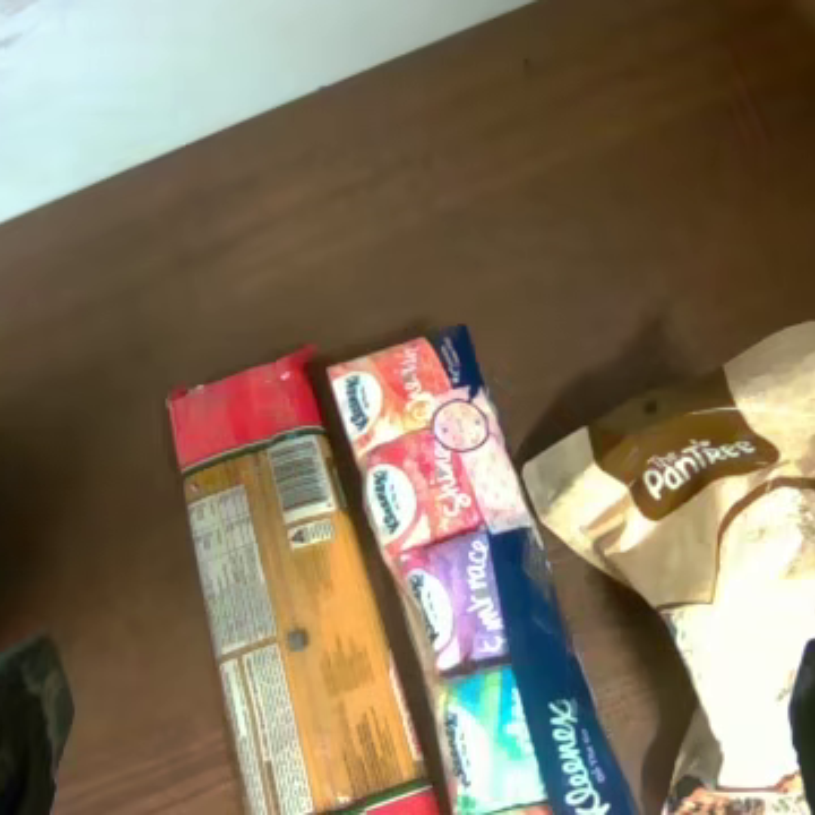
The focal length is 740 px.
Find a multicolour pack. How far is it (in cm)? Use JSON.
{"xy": [526, 748], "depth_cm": 28.0}
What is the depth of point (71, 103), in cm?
48.0
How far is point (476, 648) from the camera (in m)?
0.30
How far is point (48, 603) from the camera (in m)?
0.41
